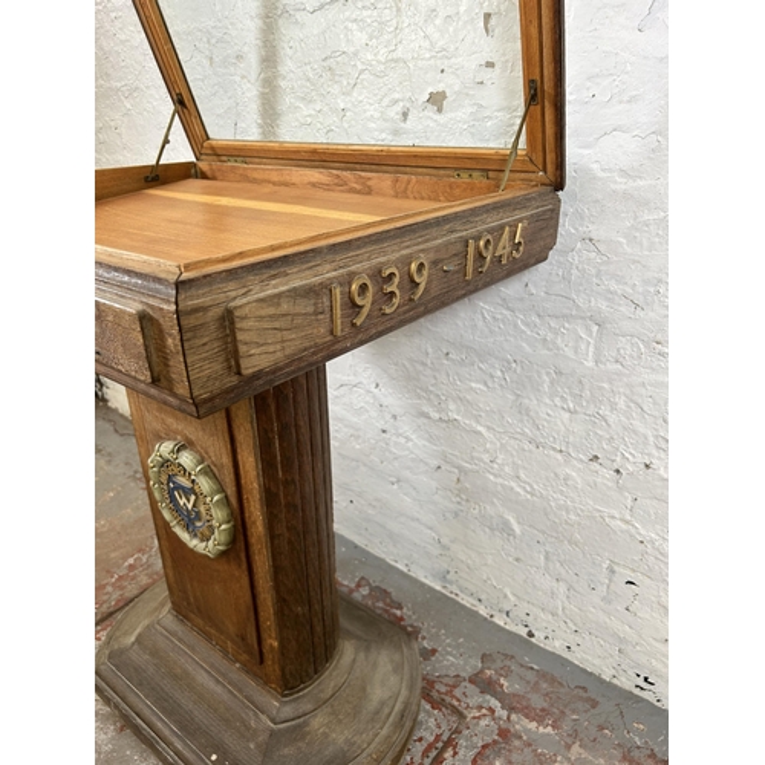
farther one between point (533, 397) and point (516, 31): Point (533, 397).
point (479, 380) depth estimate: 152 cm.
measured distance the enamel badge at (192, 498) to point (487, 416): 49 cm.
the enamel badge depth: 131 cm.
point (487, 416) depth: 153 cm.
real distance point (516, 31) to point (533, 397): 53 cm.
